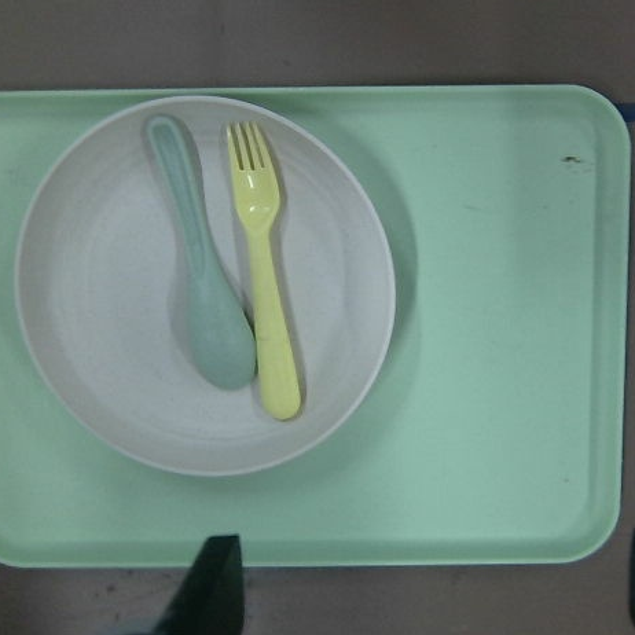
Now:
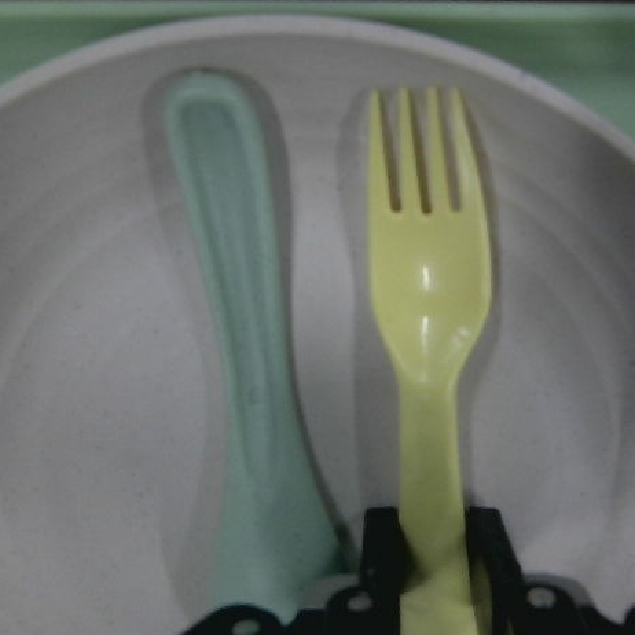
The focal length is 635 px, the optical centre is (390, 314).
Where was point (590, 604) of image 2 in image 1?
on the gripper
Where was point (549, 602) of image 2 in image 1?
on the gripper
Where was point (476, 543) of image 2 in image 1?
on the gripper
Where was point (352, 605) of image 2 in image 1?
on the gripper
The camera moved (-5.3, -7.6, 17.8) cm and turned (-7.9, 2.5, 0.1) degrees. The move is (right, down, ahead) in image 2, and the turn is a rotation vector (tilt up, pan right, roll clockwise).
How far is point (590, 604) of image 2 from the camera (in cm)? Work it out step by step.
Match in image 1: it moves with the camera, so can't triangulate
Depth by eye: about 11.7 cm
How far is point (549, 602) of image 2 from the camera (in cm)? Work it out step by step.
Match in image 1: it moves with the camera, so can't triangulate
Depth by eye: about 11.1 cm
